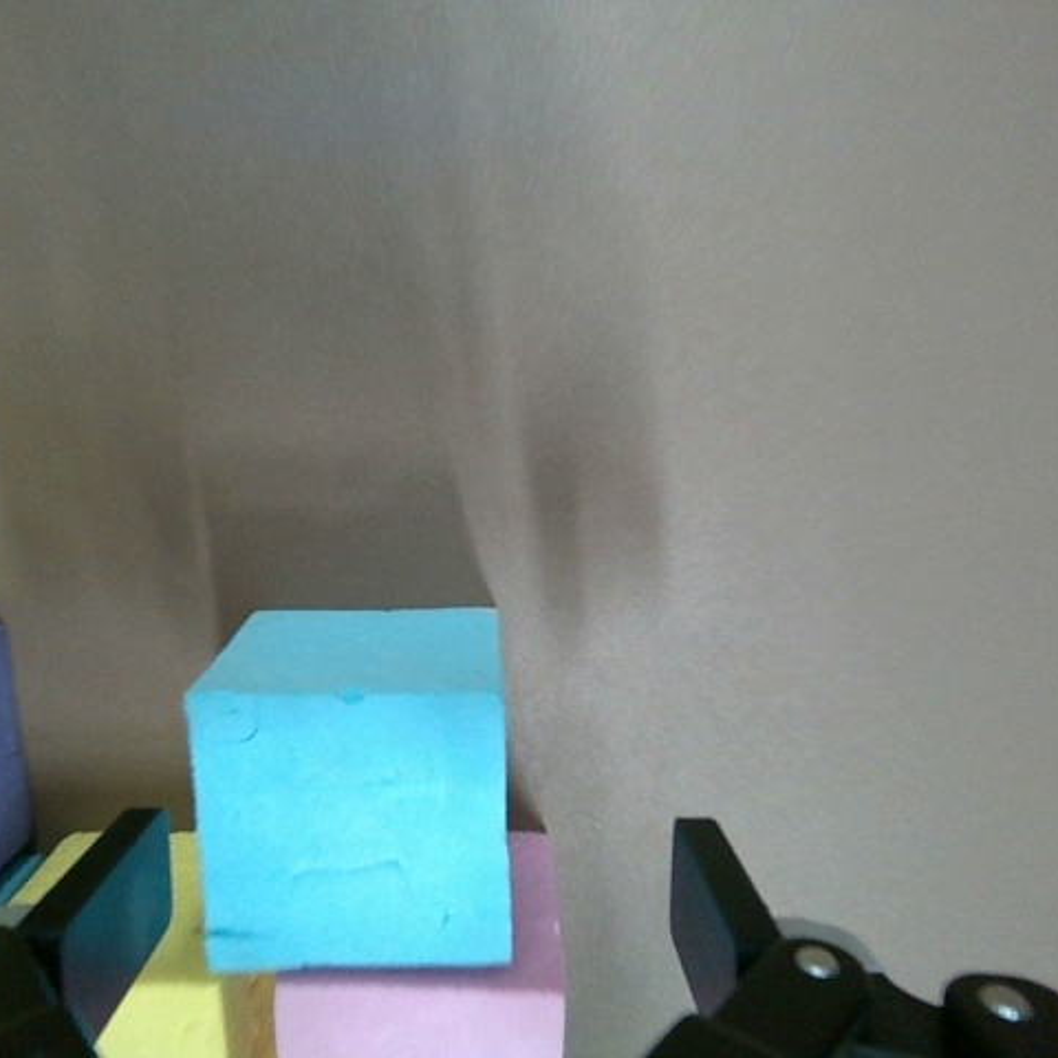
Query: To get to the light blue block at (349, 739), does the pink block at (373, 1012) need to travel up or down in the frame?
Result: up
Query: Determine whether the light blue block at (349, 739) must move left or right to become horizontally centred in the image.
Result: right
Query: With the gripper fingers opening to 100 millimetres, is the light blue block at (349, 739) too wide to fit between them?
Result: No
